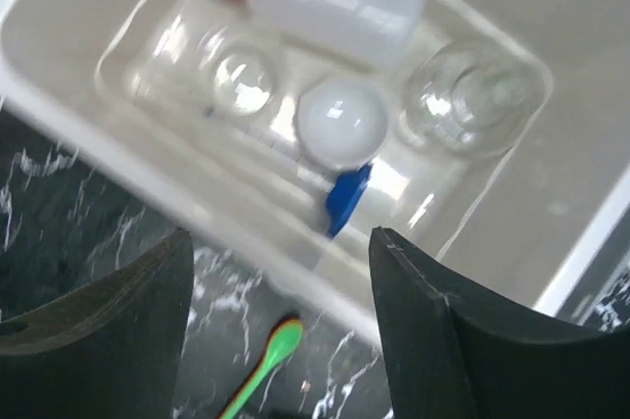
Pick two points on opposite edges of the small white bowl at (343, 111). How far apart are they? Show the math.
Real size ≈ 6.9 cm
Edge pixels: (303, 148), (382, 98)
Apparent size = sqrt((382 - 303)^2 + (148 - 98)^2) = 93 px
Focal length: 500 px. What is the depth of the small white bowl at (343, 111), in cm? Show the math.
Distance from the camera = focal length * real size / apparent size = 500 * 6.9 / 93 = 37.1 cm
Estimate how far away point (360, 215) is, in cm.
36.8
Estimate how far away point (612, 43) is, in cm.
26.6
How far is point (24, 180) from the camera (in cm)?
35.5
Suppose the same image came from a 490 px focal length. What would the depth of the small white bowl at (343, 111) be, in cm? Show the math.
Distance from the camera = focal length * real size / apparent size = 490 * 6.9 / 93 = 36.4 cm
